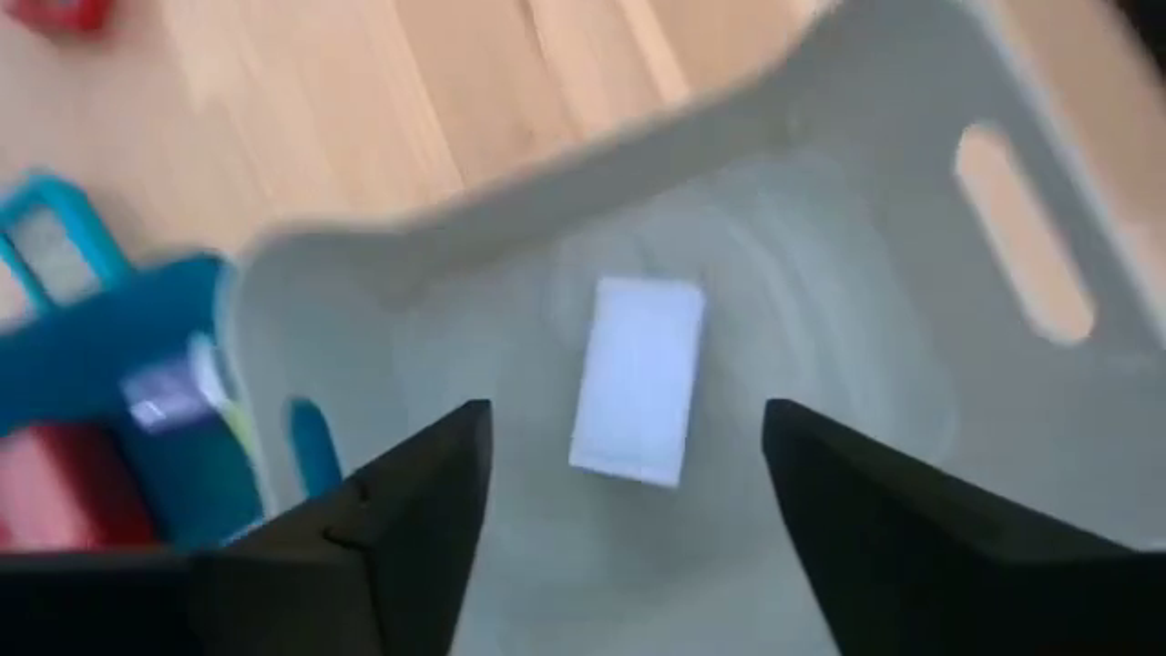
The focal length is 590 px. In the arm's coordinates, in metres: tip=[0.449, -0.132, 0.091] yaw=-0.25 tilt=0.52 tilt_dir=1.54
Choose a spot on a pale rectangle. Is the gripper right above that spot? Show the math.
Pale rectangle: pixel (636, 379)
Spot straight below the gripper: (646, 418)
Gap right in the picture ≈ -0.002 m
Gap up in the picture ≈ 0.014 m
Picture right, in the arm's axes = (cos(yaw), sin(yaw)) = (cos(-0.25), sin(-0.25)) = (0.969, -0.247)
Picture up, in the arm's axes = (-sin(yaw), cos(yaw)) = (0.247, 0.969)
Move = gap right * picture right + gap up * picture up = -0.002 * (0.969, -0.247) + 0.014 * (0.247, 0.969) = (0.002, 0.014) m
New position = tip + move = (0.449, -0.132) + (0.002, 0.014) = (0.451, -0.118) m
Distance to move = sqrt(0.002^2 + 0.014^2) = 0.014 m
Lined up (within 0.02 m)? 0.014 < 0.02, so yes
